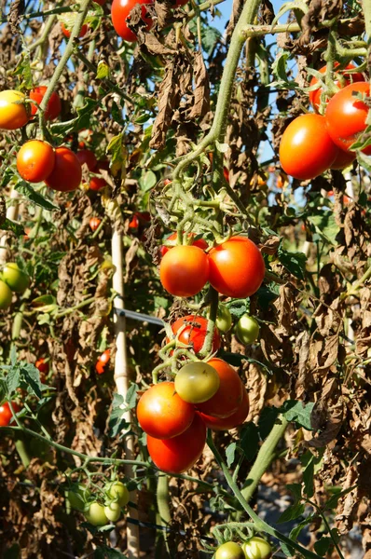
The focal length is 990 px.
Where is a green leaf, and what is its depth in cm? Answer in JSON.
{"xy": [34, 196], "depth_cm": 132.2}
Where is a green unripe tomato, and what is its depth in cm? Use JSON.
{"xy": [197, 382], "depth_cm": 88.9}
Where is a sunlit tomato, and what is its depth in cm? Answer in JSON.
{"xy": [307, 147], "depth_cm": 92.3}
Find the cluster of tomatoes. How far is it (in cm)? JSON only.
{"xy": [327, 129], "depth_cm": 90.6}
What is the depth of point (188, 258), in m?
0.908
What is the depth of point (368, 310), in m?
1.195
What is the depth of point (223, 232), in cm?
97.6
